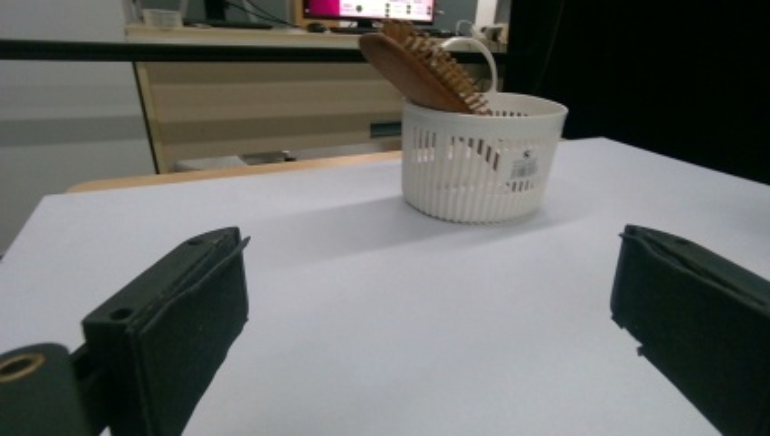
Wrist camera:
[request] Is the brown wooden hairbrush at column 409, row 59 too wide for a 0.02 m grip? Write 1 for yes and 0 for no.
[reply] 1
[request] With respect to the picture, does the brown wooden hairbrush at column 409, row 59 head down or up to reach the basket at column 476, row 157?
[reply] down
